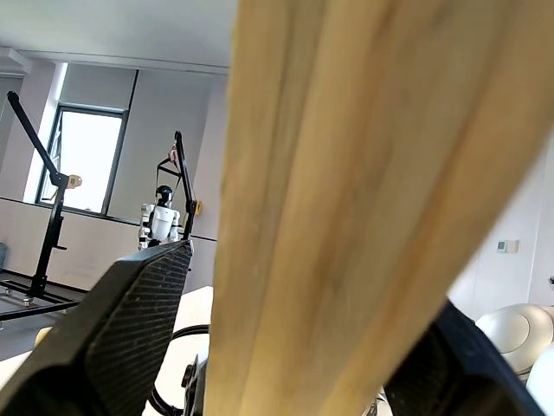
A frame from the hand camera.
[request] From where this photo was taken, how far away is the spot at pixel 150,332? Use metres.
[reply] That's 0.071 metres.
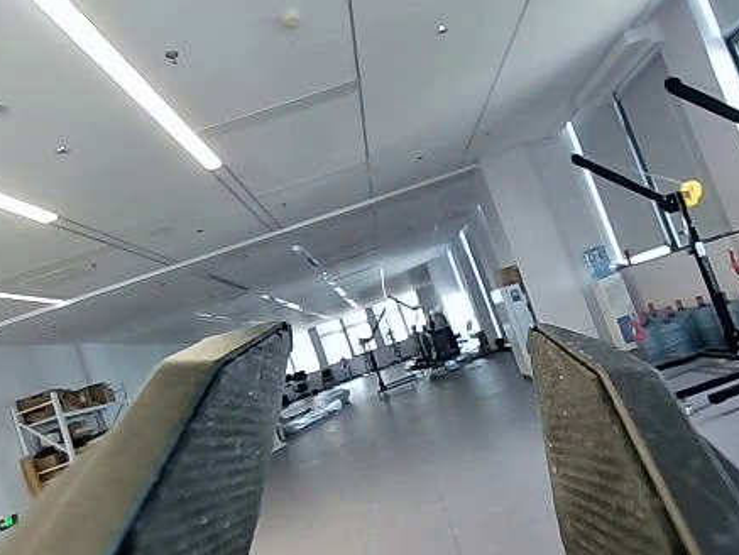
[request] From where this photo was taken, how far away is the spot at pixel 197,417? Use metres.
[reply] That's 0.066 metres.
